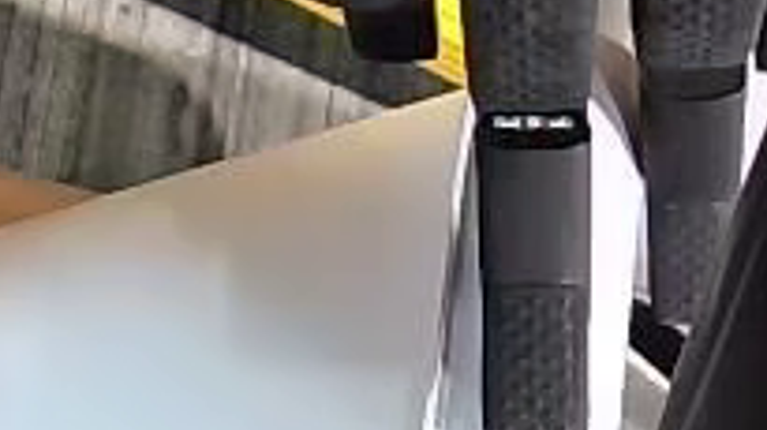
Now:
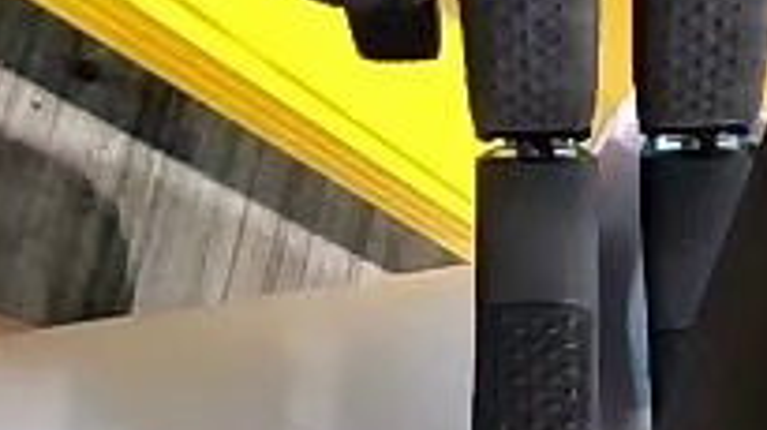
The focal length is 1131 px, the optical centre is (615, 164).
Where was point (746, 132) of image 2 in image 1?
out of view
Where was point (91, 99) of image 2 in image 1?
out of view
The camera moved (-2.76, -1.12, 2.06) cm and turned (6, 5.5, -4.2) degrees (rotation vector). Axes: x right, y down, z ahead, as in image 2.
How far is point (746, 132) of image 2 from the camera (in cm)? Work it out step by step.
Match in image 1: out of view, so can't triangulate
Depth ≈ 16.7 cm
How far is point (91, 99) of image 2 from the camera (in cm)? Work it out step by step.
Match in image 1: out of view, so can't triangulate
Depth ≈ 60.6 cm
